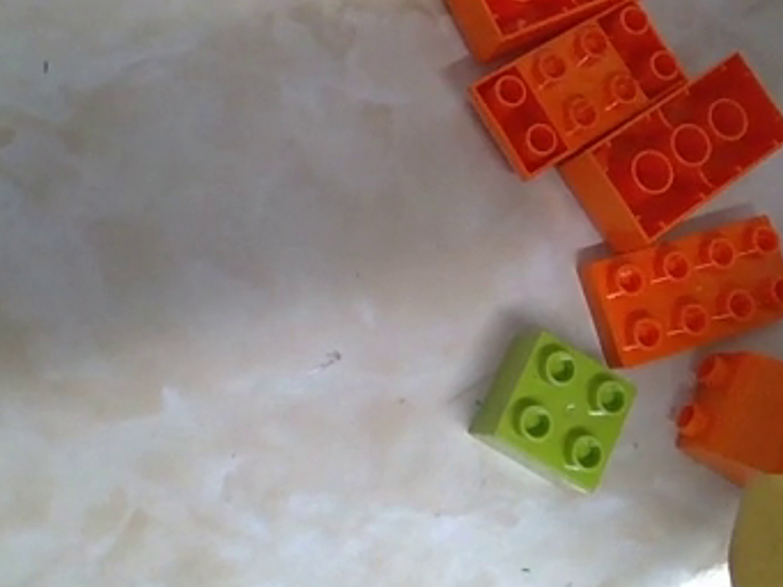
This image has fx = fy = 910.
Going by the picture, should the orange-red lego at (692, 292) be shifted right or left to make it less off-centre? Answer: left
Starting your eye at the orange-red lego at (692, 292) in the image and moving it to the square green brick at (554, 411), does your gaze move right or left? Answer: left
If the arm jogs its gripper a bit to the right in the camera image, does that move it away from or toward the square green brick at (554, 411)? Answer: toward
